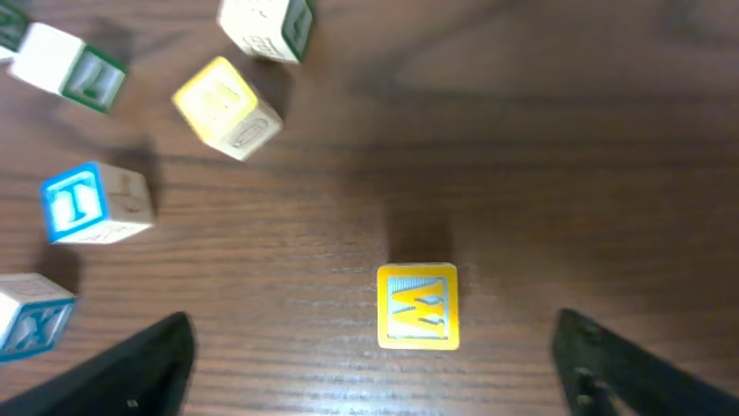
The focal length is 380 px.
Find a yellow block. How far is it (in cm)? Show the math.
Location: (417, 287)
Opposite edges: (418, 264), (418, 348)
Apparent size = 348 - 264 = 84 px
Actual size ≈ 3.2 cm
Depth = focal length × actual size / apparent size = 380 × 3.2 / 84 = 14.5 cm
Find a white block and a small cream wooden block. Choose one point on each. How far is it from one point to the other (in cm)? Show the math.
White block: pixel (37, 304), depth ≈ 17.8 cm
Small cream wooden block: pixel (234, 121), depth ≈ 16.1 cm
Gap across the image ≈ 13.1 cm
Depth gap = 17.8 - 16.1 = 1.7 cm
Straight-line distance = √(gap across the image² + depth gap²) = √(13.1² + 1.7²) = 13.2 cm
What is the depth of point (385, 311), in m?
0.140
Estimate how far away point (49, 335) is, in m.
0.190
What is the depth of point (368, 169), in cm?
18.0
